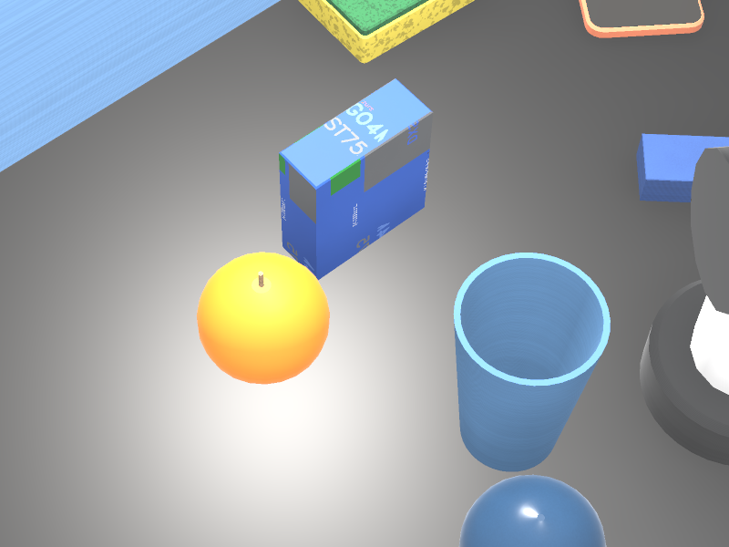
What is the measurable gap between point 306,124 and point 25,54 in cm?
34.2

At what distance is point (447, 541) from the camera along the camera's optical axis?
0.74 m

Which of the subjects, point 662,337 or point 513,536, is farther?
point 662,337

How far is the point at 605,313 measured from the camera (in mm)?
694

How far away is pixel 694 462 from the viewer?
2.529ft

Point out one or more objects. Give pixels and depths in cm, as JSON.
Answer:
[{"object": "box", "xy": [354, 178], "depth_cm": 77.5}]

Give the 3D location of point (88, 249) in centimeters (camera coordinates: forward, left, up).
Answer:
(83.3, 14.8, 1.3)

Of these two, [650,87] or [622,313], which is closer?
[622,313]

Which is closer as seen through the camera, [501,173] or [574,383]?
[574,383]

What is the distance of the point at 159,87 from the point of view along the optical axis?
2.939 feet

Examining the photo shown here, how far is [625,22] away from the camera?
3.020 ft

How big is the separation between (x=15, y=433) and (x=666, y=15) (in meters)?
0.45

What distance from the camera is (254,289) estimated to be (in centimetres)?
74.9

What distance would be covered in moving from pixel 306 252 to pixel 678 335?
195 millimetres

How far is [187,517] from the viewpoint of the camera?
0.75m

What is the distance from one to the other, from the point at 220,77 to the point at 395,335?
199 millimetres

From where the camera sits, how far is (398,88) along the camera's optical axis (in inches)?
31.14

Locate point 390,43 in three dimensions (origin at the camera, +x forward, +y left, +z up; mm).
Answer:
(909, -15, 134)
